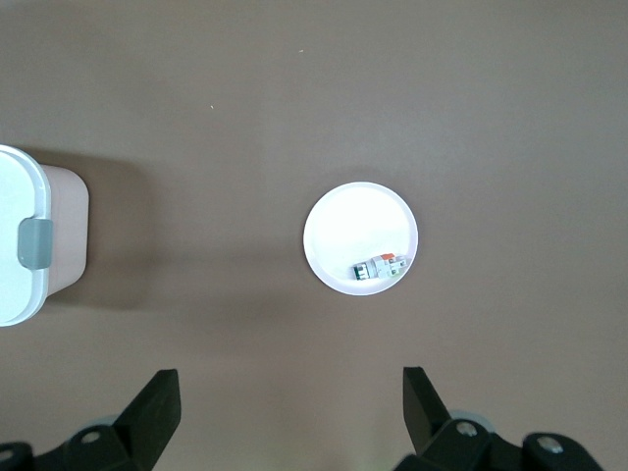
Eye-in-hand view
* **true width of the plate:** 185 millimetres.
